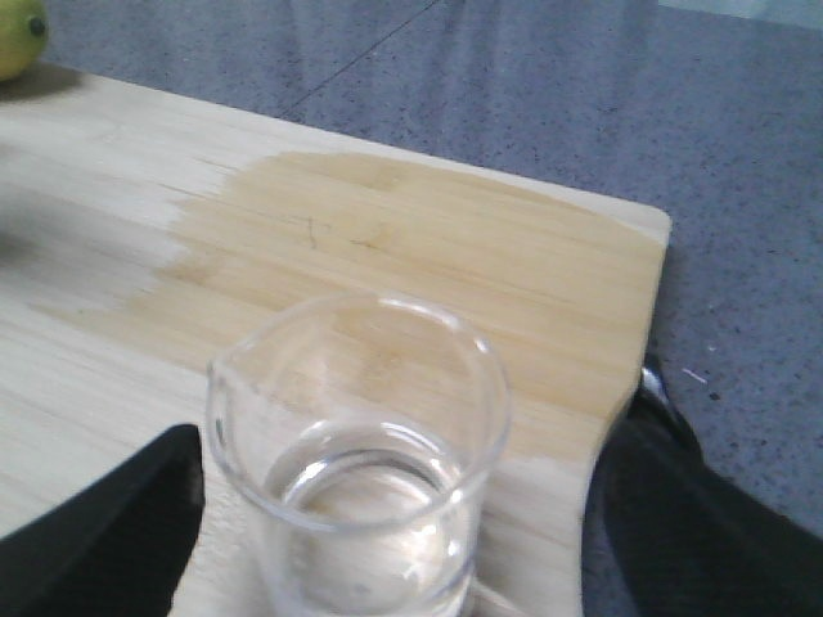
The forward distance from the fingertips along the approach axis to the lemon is 229 millimeters.
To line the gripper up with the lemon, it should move 183 millimeters left and 82 millimeters up.
